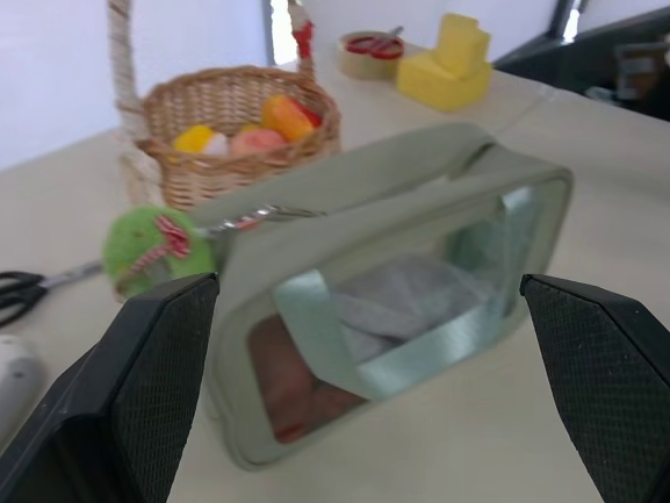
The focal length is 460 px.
Is the surface at (425, 144) in excess of 70cm from the lens?
=> No
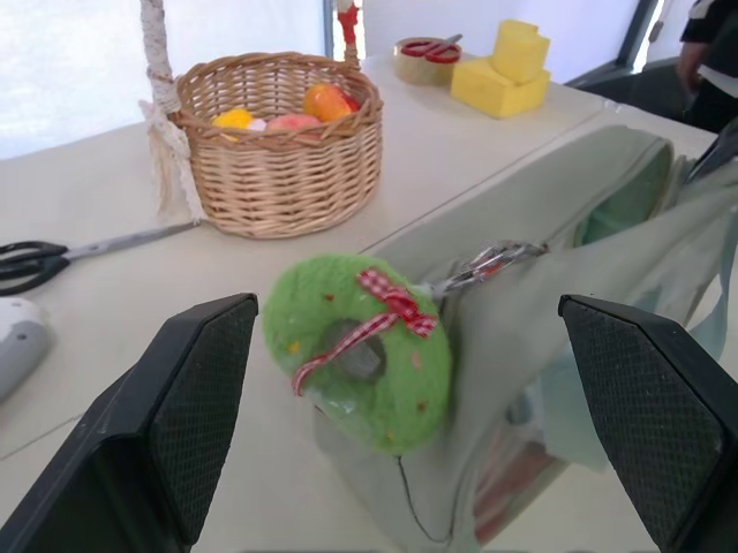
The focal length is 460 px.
Is the green plush keychain at (359, 346) in excess of 6.4cm from the lens?
=> Yes
